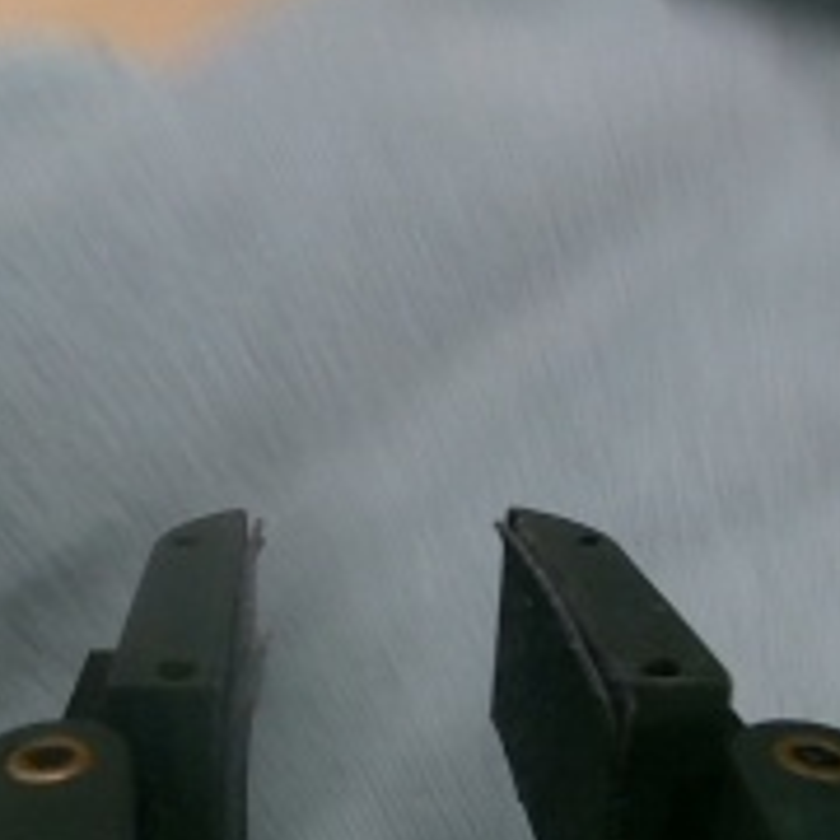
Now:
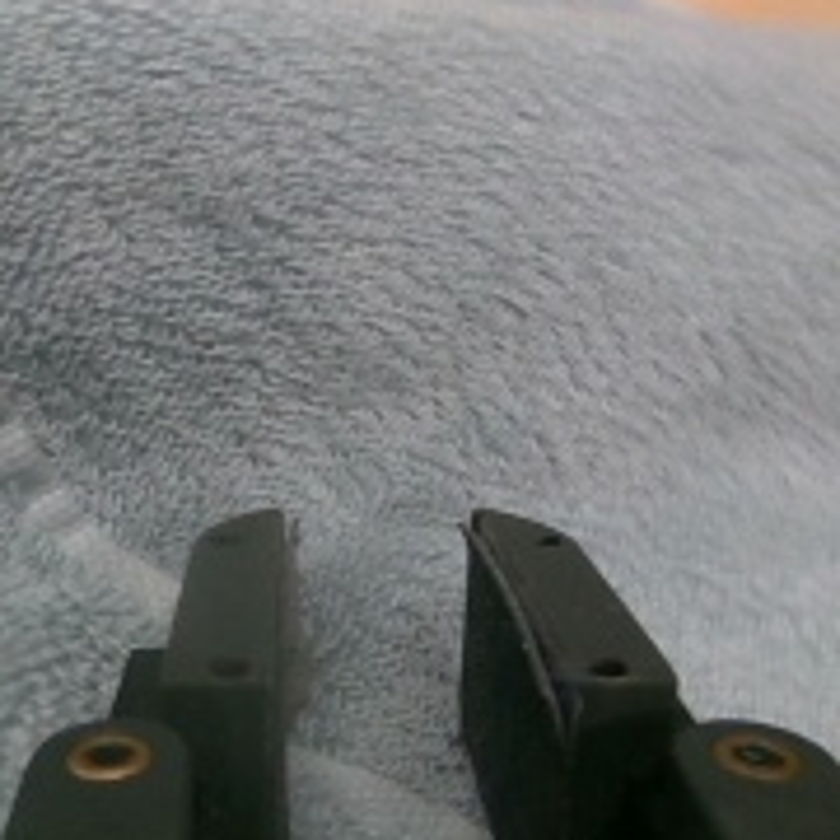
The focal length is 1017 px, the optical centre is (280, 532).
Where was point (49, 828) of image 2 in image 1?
on the gripper
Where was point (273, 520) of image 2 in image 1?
moved
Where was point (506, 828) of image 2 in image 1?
on the gripper
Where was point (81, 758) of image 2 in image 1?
on the gripper
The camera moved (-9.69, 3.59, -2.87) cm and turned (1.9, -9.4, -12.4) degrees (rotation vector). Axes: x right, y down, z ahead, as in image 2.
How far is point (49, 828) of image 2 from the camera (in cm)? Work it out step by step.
In image 1: it moves with the camera, so can't triangulate
Depth ≈ 6.2 cm
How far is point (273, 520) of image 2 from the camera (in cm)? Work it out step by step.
In image 1: it moved, so can't triangulate
Depth ≈ 10.3 cm
